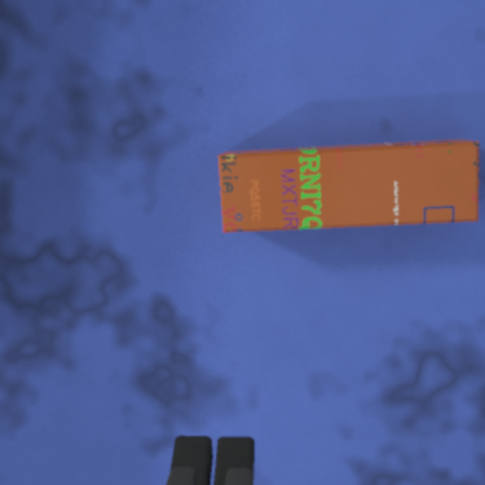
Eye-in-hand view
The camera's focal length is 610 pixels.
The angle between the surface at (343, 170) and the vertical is 90 degrees.
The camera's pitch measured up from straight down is 13 degrees.
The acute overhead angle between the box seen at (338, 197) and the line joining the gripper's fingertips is 4 degrees.
